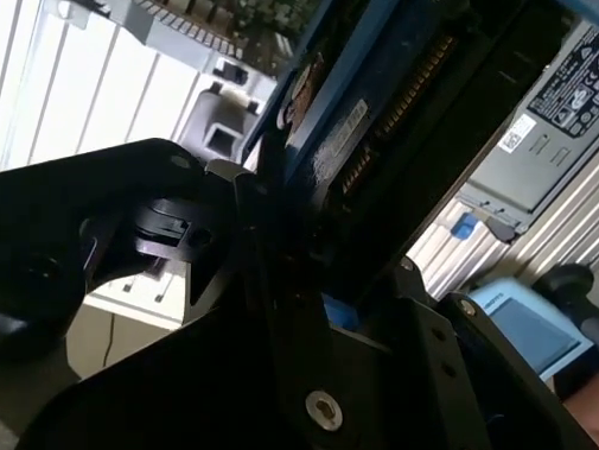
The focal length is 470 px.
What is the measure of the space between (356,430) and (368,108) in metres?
0.071

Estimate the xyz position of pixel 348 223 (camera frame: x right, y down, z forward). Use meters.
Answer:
(0.011, 0.000, 0.110)

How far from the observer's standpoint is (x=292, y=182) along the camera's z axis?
0.132m

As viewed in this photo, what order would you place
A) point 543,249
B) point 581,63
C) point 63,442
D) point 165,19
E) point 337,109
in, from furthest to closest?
1. point 543,249
2. point 581,63
3. point 165,19
4. point 337,109
5. point 63,442

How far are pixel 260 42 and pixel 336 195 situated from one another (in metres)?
0.280

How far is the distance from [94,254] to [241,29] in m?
0.339

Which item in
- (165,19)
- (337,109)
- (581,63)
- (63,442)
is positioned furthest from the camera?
(581,63)

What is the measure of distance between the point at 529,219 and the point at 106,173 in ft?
1.065

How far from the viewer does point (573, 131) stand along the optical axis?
1.026ft

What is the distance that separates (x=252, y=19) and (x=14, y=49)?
0.216 m

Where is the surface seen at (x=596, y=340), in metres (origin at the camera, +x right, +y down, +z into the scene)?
(0.352, 0.136, 0.564)

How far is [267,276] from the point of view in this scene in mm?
88

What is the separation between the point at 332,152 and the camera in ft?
0.388

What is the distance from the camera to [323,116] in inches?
5.16

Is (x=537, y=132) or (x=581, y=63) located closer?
(x=581, y=63)

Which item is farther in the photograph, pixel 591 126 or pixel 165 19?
pixel 591 126

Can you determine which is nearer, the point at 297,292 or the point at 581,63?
the point at 297,292

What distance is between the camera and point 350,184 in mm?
109

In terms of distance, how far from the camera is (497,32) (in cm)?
8.9

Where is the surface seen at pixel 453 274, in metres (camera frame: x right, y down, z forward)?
(0.191, 0.062, 0.590)

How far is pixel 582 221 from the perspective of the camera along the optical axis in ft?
1.845

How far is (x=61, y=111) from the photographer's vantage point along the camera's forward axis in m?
0.441
